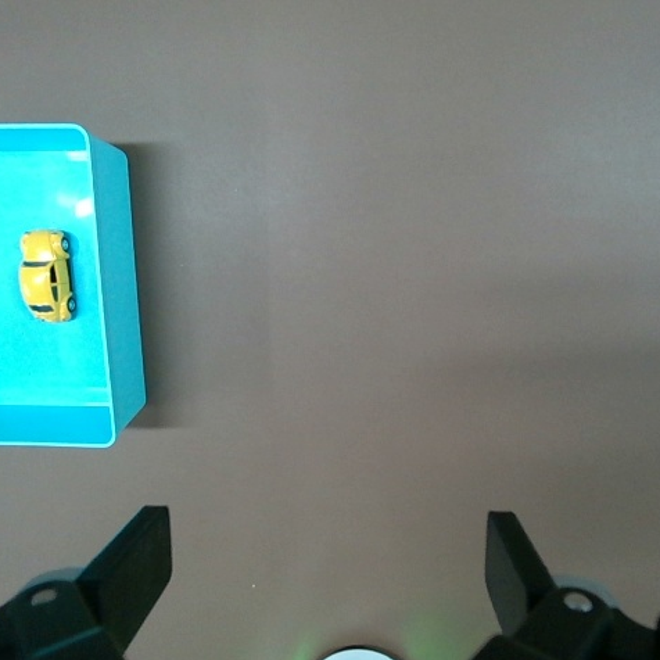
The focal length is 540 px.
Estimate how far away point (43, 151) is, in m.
0.597
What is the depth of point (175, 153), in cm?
59.6
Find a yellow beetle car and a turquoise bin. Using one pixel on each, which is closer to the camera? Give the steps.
Yellow beetle car: at (46, 284), depth: about 58.9 cm
Turquoise bin: at (6, 377), depth: about 65.0 cm
Compare the depths: 58.9 < 65.0
Closer: yellow beetle car
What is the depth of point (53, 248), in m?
0.592
